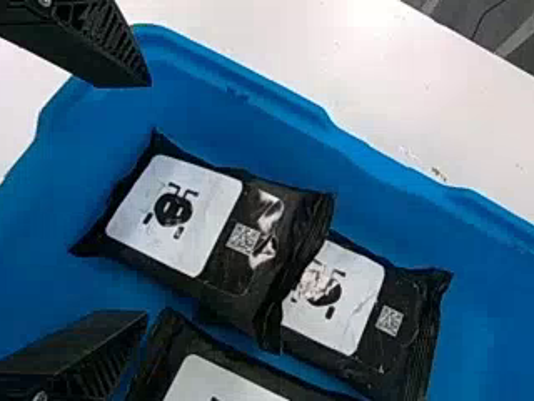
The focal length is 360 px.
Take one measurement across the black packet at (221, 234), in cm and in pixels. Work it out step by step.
Real size ≈ 12.1 cm
Edge pixels: (119, 183), (299, 273)
Size in the image = √((299 - 119)² + (273 - 183)²) = 201 px
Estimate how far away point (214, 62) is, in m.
0.191
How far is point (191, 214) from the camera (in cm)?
20.0
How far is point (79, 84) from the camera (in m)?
0.176
